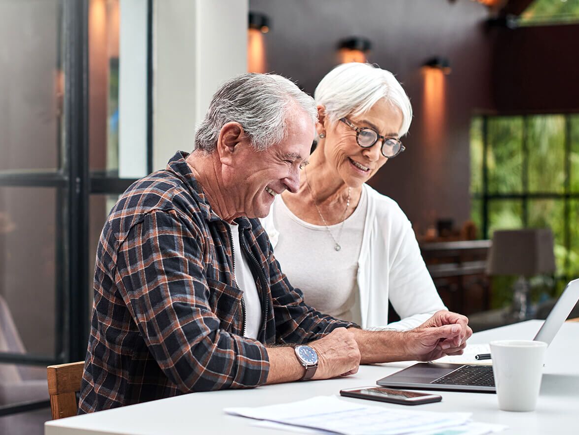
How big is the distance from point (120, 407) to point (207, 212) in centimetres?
38

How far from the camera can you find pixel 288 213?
2408 millimetres

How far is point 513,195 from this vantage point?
12733 millimetres

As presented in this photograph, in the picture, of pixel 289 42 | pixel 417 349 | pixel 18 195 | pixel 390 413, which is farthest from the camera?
pixel 289 42

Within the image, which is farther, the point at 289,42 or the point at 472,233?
the point at 472,233

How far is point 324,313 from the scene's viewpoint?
2285mm

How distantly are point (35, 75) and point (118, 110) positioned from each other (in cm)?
67

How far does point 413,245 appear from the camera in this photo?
2.43 m

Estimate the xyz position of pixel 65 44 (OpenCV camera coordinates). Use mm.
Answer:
(-889, -687, 3550)

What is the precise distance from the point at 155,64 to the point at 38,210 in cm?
78

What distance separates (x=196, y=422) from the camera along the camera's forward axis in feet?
4.05

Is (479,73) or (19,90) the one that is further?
(479,73)

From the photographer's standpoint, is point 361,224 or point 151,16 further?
point 151,16

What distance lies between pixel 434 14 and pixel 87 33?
23.3ft

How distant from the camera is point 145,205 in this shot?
1523 millimetres

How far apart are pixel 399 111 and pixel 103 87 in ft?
5.72

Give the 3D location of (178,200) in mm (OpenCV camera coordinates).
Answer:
(-193, -30, 1564)

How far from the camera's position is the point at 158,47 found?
3.75 m

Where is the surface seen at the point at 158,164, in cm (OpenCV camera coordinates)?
(-55, -22, 377)

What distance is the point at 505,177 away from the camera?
42.6ft

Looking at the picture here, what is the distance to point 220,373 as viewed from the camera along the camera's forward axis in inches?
57.1

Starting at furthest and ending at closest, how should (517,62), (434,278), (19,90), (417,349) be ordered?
(517,62) > (434,278) > (19,90) > (417,349)

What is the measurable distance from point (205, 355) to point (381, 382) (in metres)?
0.32
